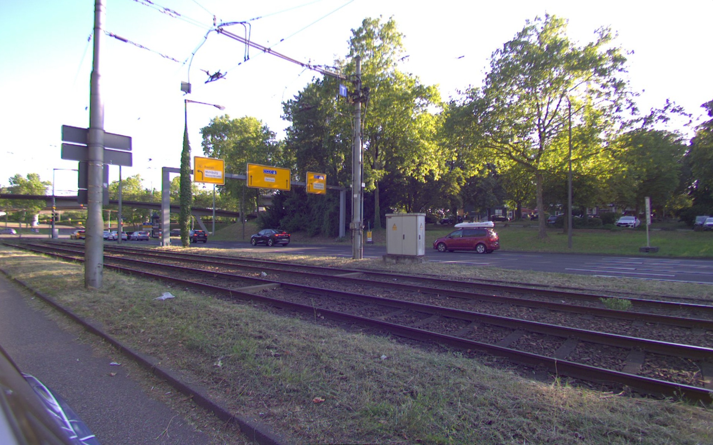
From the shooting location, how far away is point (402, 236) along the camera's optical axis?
13.3 metres

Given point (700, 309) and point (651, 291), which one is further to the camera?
point (651, 291)

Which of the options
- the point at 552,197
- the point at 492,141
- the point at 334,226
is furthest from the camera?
the point at 334,226

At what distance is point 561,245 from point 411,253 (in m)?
18.7

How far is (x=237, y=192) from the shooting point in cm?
5561

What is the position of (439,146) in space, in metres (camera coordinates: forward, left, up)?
(31.52, -7.56, 6.22)

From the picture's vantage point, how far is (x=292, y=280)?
37.0 feet

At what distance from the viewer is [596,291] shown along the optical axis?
8.31 metres

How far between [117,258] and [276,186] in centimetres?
1567

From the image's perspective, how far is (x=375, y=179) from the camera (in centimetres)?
3677

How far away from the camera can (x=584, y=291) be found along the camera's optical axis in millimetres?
8487

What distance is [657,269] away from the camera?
44.9ft

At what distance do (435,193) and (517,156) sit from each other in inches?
509

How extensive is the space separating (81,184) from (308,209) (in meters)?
43.7

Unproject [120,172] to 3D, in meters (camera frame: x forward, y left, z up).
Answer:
(34.97, 21.73, 4.43)

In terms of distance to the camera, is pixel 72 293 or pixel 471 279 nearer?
pixel 72 293

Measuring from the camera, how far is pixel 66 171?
54.5 m

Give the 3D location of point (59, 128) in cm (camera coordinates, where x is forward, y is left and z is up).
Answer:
(781, 615, 191)

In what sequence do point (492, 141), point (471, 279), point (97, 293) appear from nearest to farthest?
point (97, 293) < point (471, 279) < point (492, 141)

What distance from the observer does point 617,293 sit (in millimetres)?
8103

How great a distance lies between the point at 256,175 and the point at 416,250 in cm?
2268

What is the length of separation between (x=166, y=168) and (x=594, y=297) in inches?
1082

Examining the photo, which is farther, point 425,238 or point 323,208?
point 323,208
